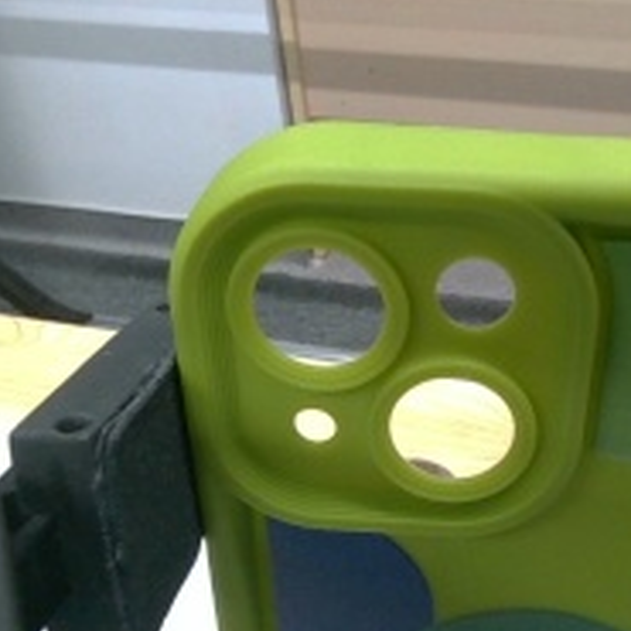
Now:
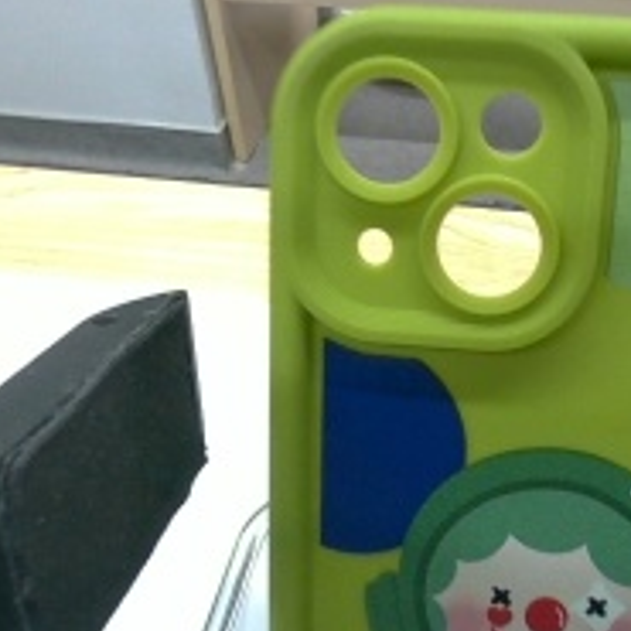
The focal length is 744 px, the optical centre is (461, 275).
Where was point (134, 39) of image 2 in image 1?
[230, 149]
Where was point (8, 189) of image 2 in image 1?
hidden
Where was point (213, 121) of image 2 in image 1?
hidden
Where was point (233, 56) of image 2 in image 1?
hidden
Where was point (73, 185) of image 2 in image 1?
hidden
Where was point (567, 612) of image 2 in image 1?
out of view
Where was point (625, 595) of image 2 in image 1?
out of view
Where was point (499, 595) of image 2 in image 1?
out of view
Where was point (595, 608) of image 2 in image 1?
out of view
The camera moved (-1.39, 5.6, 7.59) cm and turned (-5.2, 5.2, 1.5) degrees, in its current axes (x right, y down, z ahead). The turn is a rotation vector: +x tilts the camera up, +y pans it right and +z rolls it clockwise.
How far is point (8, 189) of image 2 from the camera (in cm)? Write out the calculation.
Match in image 1: hidden, so can't triangulate
Depth by eye ≈ 33.7 cm
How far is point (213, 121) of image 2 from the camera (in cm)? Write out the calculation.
Match in image 1: hidden, so can't triangulate
Depth by eye ≈ 141.8 cm
